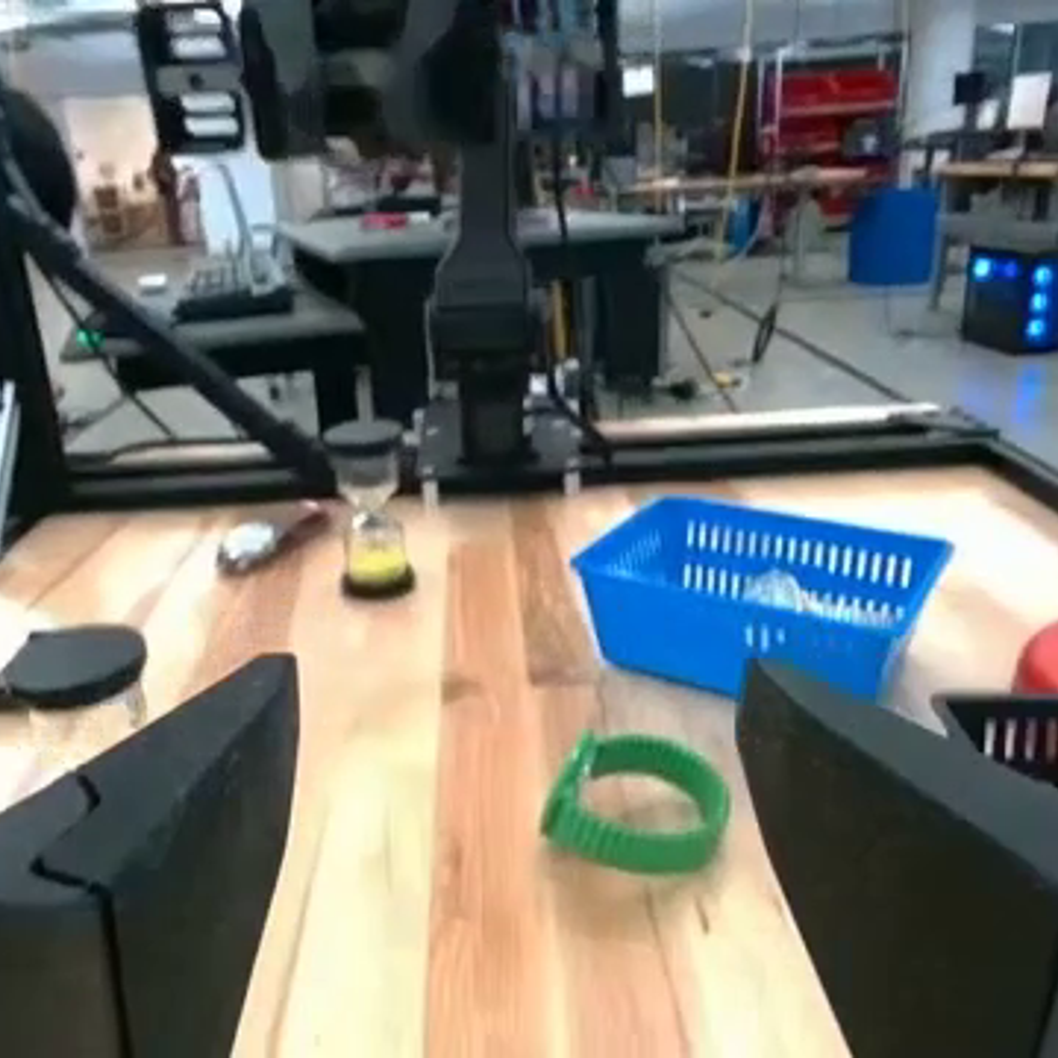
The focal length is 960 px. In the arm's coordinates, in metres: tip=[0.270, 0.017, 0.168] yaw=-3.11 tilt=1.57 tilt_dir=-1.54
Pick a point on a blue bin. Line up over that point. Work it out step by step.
Blue bin: at (680, 645)
Where the gripper would land: below the picture
Gap right in the picture ~ 0.096 m
Gap up in the picture ~ 0.311 m
Picture right, in the arm's axes = (cos(yaw), sin(yaw)) = (cos(-3.11), sin(-3.11)) = (-1.000, -0.032)
Picture up, in the arm's axes = (-sin(yaw), cos(yaw)) = (0.032, -1.000)
Move = gap right * picture right + gap up * picture up = 0.096 * (-1.000, -0.032) + 0.311 * (0.032, -1.000) = (-0.086, -0.314) m
Goal = tip + move = (0.270, 0.017) + (-0.086, -0.314) = (0.184, -0.297) m
Distance to move = sqrt((-0.086)**2 + (-0.314)**2) = 0.326 m
Lined up to begin with (within 0.02 m)? 0.326 >= 0.02, so no
